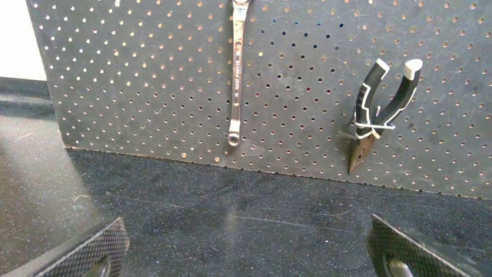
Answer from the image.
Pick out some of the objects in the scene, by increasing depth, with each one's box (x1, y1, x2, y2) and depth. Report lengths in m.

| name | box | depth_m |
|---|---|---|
| black handled pliers | [349, 58, 423, 174] | 0.290 |
| black metal pegboard | [28, 0, 492, 198] | 0.347 |
| silver wrench | [228, 0, 250, 147] | 0.347 |

